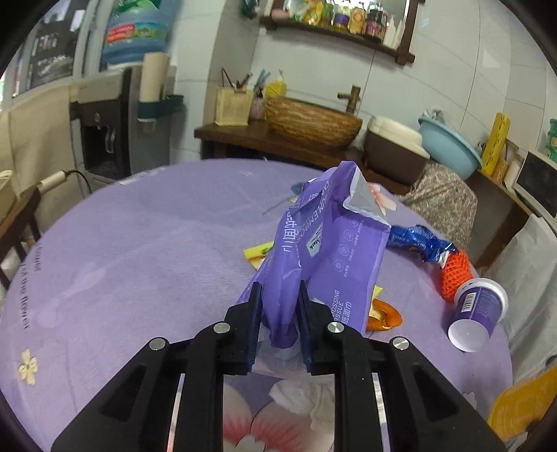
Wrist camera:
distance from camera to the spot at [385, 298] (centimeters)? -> About 22.4 centimeters
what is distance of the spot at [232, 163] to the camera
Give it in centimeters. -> About 39.7 centimeters
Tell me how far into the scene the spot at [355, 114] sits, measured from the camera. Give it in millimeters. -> About 898 millimeters
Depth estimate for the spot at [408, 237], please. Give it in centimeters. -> About 26.3 centimeters
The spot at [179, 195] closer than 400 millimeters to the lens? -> Yes
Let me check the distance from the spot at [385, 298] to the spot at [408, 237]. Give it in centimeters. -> About 9.8 centimeters
